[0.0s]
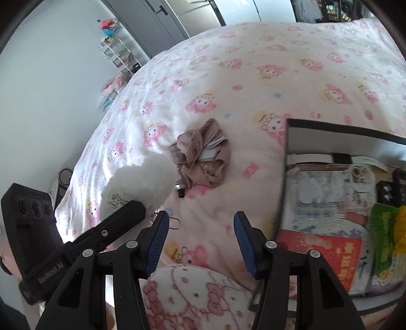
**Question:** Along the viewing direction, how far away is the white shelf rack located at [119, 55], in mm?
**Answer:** 1574

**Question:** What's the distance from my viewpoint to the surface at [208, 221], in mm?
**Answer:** 267

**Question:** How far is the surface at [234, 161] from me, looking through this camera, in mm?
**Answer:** 294

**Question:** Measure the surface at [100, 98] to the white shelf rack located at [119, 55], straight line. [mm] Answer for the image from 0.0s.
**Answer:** 703

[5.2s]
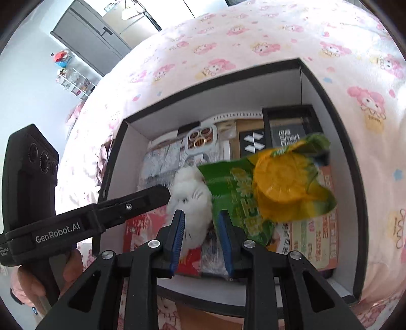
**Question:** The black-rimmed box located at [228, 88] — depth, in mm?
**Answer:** 183

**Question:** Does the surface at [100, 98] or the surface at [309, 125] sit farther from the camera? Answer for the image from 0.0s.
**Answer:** surface at [100, 98]

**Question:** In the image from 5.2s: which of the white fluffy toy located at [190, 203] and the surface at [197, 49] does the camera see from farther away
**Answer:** surface at [197, 49]

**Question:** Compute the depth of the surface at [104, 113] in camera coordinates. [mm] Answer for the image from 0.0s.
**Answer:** 1730

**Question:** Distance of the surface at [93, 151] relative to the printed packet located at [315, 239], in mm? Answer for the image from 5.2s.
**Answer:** 611

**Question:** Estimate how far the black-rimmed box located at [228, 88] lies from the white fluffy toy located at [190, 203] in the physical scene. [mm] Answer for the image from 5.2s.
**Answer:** 151

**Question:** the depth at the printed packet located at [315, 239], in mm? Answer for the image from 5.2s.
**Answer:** 114

